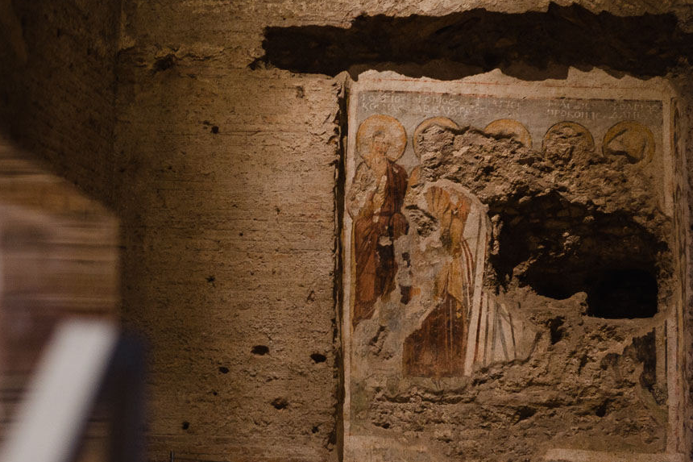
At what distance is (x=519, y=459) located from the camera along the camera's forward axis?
15.8 feet

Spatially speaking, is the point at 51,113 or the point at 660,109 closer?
the point at 51,113

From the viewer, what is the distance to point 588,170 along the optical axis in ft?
16.6

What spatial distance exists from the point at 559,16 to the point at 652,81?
73 centimetres

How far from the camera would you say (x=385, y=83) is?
5.17 meters

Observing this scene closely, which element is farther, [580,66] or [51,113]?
[580,66]

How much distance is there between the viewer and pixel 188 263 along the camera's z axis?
4917mm

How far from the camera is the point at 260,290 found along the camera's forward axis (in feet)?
16.0

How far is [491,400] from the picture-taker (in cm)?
488

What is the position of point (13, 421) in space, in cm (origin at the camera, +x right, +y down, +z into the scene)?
(-69, 39, 164)

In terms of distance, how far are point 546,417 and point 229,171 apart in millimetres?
2482

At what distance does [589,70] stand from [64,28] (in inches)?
126

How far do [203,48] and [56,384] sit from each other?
3877 mm

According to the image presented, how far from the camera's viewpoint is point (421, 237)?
504 centimetres

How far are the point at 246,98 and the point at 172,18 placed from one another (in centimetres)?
72

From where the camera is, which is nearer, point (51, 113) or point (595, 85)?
point (51, 113)

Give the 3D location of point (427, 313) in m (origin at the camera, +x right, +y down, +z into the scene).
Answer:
(0.51, 0.52, 4.97)

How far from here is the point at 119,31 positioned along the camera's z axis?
16.8 ft

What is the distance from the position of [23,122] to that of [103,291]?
5.58 ft

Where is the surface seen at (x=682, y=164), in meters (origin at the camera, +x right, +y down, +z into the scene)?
(2.08, -0.41, 4.94)

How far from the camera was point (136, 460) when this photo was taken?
1440mm
